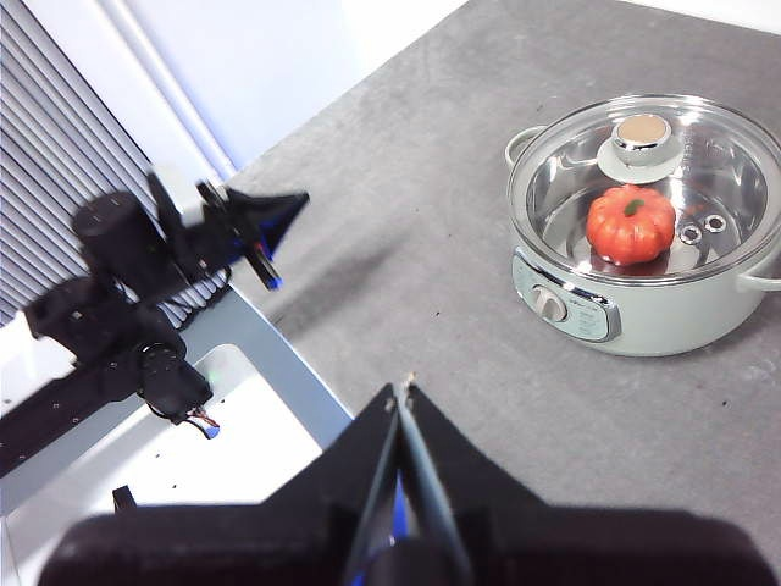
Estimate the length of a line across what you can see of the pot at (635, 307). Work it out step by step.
Actual size: about 25.5 cm
Opposite edges: (642, 95), (642, 357)
Size in the image = 357 - 95 = 262 px
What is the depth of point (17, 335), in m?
0.442
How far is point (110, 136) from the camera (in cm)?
136.0
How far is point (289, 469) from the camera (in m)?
0.576
